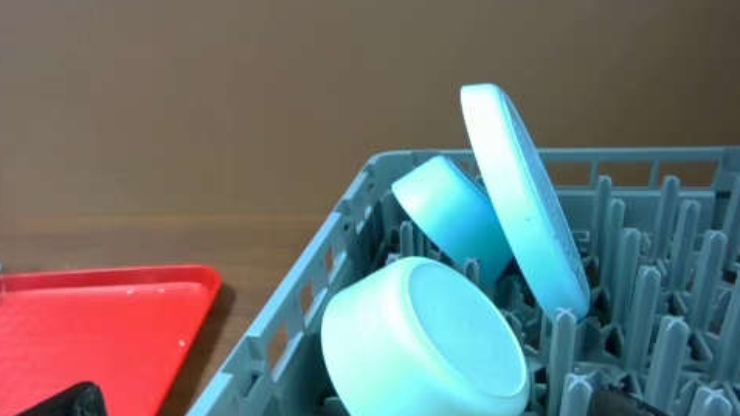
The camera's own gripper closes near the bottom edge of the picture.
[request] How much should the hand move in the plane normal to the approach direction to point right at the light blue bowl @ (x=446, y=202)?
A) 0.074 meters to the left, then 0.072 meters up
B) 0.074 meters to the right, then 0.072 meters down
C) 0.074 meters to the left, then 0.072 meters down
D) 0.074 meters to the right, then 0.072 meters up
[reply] B
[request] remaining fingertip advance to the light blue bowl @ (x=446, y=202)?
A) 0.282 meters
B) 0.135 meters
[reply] A
